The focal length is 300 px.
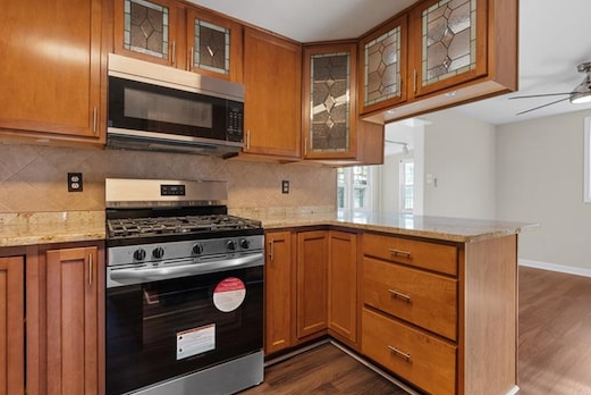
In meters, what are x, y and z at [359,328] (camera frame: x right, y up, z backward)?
(0.42, -0.87, -1.97)

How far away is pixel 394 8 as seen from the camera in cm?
190

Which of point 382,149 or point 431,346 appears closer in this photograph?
point 431,346

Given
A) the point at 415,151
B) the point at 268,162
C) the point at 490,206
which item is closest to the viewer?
the point at 268,162

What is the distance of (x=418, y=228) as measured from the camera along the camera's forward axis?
62.9 inches

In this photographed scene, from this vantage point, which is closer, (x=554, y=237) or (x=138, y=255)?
(x=138, y=255)

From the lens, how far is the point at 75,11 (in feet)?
4.98

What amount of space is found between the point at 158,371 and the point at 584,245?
5.67 meters

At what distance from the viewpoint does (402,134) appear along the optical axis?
5314 millimetres

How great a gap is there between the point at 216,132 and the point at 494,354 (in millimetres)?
2006

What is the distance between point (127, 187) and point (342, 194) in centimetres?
454

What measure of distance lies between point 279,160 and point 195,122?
2.43 ft

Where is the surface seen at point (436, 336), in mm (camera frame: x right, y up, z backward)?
(717, -709, -1520)

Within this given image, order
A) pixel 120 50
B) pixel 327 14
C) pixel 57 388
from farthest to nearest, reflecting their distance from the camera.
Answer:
pixel 327 14, pixel 120 50, pixel 57 388

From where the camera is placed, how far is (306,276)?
6.80 ft

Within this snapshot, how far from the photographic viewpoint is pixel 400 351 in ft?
5.52

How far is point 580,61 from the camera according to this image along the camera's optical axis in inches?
111

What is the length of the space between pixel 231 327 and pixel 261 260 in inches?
15.7

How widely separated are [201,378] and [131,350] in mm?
405

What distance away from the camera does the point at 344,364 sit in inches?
77.7

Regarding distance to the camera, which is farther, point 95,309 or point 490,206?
point 490,206

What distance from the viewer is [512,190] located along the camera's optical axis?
5.16 metres

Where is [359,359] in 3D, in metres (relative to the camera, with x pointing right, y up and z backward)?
(0.43, -1.10, -2.03)
